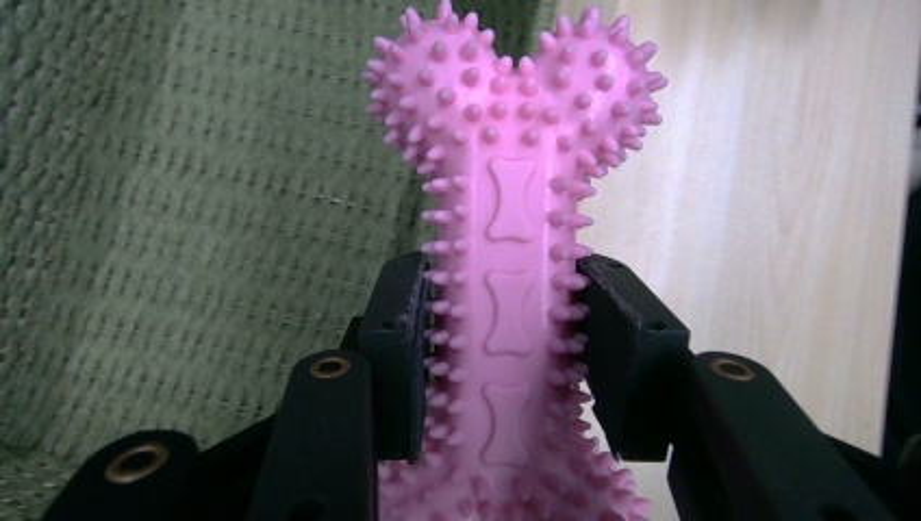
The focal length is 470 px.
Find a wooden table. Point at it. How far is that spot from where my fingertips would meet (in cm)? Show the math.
Where the fingertips would meet: pixel (500, 292), depth ≈ 11.4 cm
Wooden table: pixel (783, 196), depth ≈ 28.4 cm
Forward = object depth - fingertip depth = 28.4 - 11.4 = 17.0 cm
Right of the fingertips ≈ 18.6 cm
Down from the fingertips ≈ -4.7 cm
Distance = sqrt(forward^2 + right^2 + down^2) = sqrt(17.0^2 + 18.6^2 + (-4.7)^2) = 25.6 cm
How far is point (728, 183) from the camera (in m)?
0.28
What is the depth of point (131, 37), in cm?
29.1
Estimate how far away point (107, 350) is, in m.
0.28
